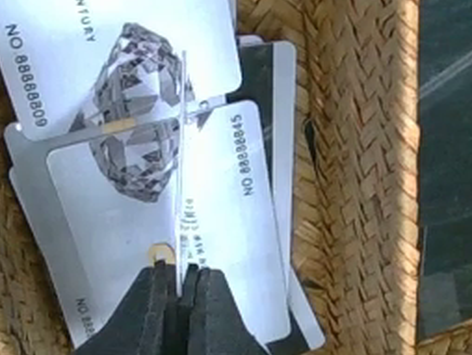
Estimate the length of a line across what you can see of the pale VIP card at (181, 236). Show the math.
Physical size ≈ 5.3 cm
Opposite edges: (81, 255), (273, 219)
Size in pixels = √((273 - 81)² + (255 - 219)²) = 195 px
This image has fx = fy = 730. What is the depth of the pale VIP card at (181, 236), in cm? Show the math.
Depth = focal length × physical size / size in pixels = 730 × 5.3 / 195 = 19.8 cm
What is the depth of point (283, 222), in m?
0.21
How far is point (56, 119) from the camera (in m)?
0.17
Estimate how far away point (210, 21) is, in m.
0.17
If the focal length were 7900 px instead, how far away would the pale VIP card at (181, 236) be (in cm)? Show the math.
Depth = focal length × physical size / size in pixels = 7900 × 5.3 / 195 = 214.7 cm
